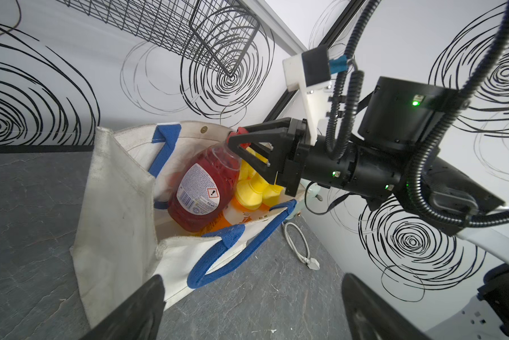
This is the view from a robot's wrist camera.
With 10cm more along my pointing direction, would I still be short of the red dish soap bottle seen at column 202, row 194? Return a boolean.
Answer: True
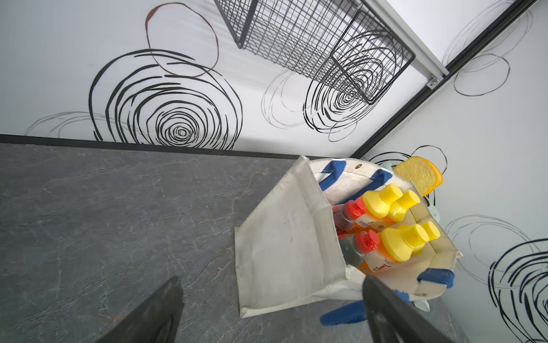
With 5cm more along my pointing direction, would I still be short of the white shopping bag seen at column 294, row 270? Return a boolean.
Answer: True
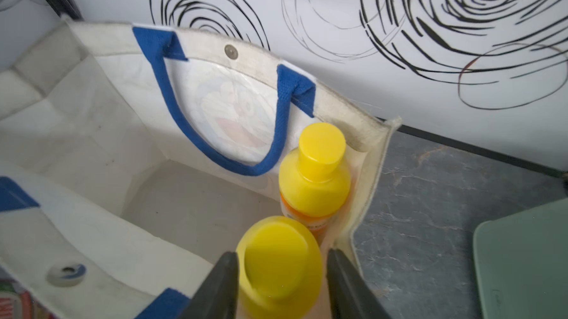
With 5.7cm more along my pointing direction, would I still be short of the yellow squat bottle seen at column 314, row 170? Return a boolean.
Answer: False
